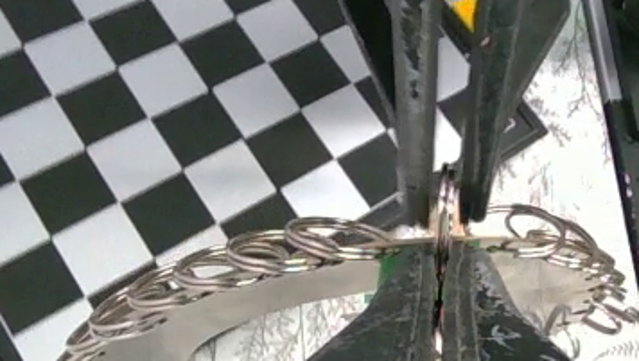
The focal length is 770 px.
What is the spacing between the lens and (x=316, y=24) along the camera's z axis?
1.555 feet

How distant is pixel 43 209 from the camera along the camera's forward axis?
1.364ft

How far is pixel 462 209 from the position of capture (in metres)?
0.152

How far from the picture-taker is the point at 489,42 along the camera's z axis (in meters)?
0.140

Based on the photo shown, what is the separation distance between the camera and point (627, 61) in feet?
1.625

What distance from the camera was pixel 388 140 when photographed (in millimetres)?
445

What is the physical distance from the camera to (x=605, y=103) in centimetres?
49.4

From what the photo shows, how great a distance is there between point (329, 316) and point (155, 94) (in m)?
0.155

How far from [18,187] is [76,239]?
0.040 metres

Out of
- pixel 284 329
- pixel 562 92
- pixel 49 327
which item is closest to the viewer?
pixel 49 327

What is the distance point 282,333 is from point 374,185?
93 mm

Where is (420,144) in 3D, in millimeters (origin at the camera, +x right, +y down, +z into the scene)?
(20, -7, 152)

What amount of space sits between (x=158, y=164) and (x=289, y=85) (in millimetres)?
85

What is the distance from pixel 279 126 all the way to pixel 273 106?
0.013 metres

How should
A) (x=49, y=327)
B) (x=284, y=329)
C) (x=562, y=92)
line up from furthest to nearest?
1. (x=562, y=92)
2. (x=284, y=329)
3. (x=49, y=327)

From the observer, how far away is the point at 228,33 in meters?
0.465

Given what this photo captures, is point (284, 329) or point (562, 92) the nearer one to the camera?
point (284, 329)

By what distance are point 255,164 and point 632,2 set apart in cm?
27.3

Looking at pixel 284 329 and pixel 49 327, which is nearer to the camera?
pixel 49 327

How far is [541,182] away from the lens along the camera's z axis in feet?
1.525

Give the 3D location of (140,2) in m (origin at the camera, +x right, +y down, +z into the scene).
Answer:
(-0.100, -0.103, 0.470)

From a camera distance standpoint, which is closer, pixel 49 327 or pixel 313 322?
pixel 49 327

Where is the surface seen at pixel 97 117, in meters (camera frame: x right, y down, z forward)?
(-0.115, -0.034, 0.438)
